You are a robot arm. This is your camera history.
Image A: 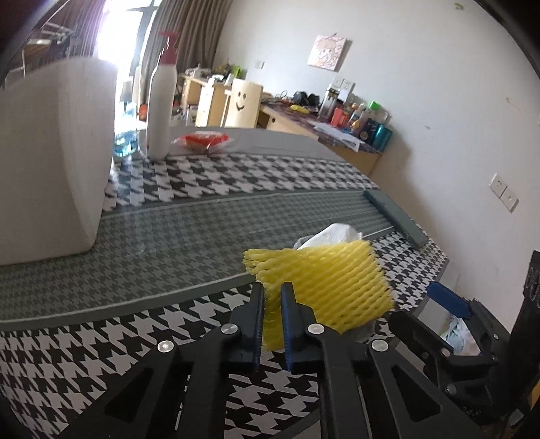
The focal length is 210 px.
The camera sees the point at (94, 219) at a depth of 14 cm.
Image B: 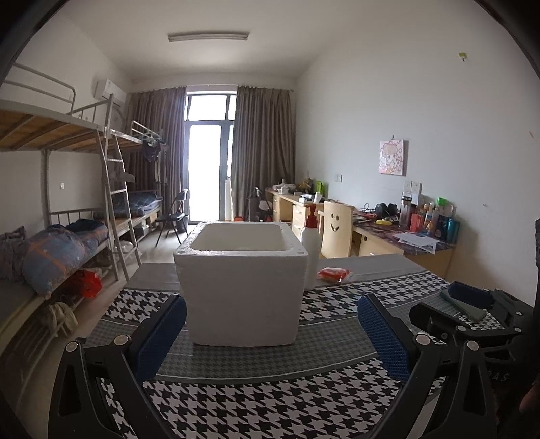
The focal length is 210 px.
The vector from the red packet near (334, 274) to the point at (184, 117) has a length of 396 cm.
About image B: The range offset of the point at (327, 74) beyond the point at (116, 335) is 198 cm.
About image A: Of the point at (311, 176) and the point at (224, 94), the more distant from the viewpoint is the point at (224, 94).
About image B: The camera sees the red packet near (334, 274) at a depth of 51 cm.
